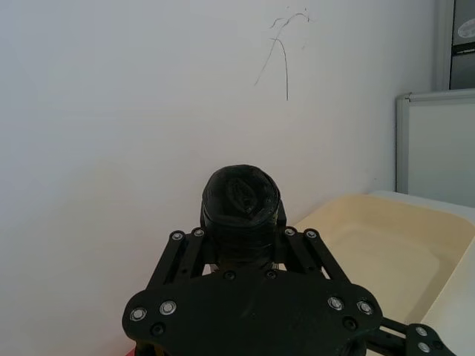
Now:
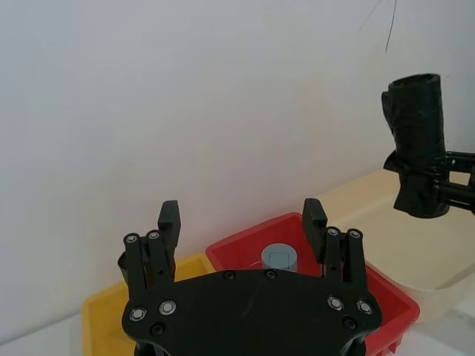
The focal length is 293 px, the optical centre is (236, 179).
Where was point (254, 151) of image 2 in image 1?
[163, 222]
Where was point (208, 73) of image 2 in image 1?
[89, 146]
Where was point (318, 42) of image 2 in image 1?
[216, 98]
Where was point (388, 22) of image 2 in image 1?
[283, 73]
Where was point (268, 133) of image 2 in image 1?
[177, 200]
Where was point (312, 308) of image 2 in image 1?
on the gripper
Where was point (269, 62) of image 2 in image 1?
[163, 125]
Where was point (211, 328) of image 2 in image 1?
on the gripper
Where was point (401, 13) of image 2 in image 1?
[292, 64]
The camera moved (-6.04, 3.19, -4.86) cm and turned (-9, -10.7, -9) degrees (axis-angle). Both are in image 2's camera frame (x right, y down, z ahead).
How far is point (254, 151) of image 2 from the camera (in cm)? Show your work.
In image 1: (163, 222)
Lens distortion: small
Corrected for the turn = (163, 222) rotated by (9, 10.7, 9) degrees = (217, 168)
Shift in x = 217 - 254 = -37 px
Pixels from centre = 217 - 236 = -19 px
Depth = (focal length × move right - pixels from centre × move ahead) / shift = (293 × (-6.04) - (-19) × (-4.86)) / (-37) = (-1769.72 - 92.34) / (-37) = -1862.06 / (-37) = 50.3 cm
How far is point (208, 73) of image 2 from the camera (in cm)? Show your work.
In image 1: (89, 146)
Lens distortion: small
Corrected for the turn = (89, 146) rotated by (9, 10.7, 9) degrees = (158, 84)
Shift in x = 158 - 208 = -50 px
Pixels from centre = 158 - 236 = -78 px
Depth = (focal length × move right - pixels from centre × move ahead) / shift = (293 × (-6.04) - (-78) × (-4.86)) / (-50) = (-1769.72 - 379.08) / (-50) = -2148.8 / (-50) = 43.0 cm
